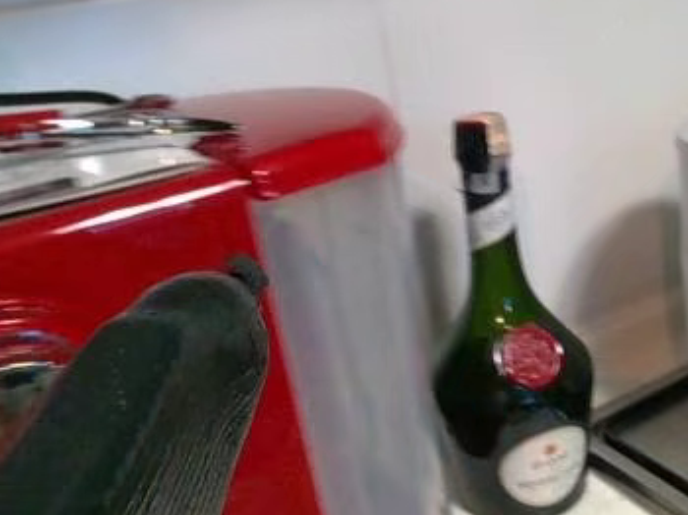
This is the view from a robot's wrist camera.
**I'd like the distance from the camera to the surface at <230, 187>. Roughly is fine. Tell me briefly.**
From where the picture was taken, the surface at <230, 187> is about 0.23 meters away.

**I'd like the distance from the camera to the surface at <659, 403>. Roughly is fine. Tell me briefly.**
From where the picture was taken, the surface at <659, 403> is about 0.56 meters away.

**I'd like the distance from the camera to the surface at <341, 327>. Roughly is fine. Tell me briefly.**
From where the picture was taken, the surface at <341, 327> is about 0.25 meters away.

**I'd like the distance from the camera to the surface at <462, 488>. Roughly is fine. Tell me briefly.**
From where the picture was taken, the surface at <462, 488> is about 0.50 meters away.

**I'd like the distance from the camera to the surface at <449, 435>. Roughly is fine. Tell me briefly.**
From where the picture was taken, the surface at <449, 435> is about 0.49 meters away.

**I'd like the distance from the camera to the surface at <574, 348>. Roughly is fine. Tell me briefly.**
From where the picture was taken, the surface at <574, 348> is about 0.46 meters away.

